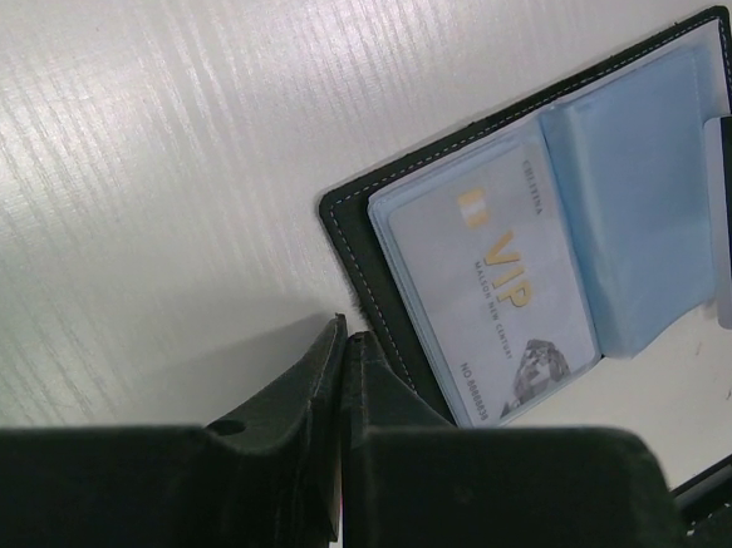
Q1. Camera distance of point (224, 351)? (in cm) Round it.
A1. about 15 cm

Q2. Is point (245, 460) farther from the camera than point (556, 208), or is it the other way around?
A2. point (556, 208)

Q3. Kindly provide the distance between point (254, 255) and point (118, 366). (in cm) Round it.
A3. about 5 cm

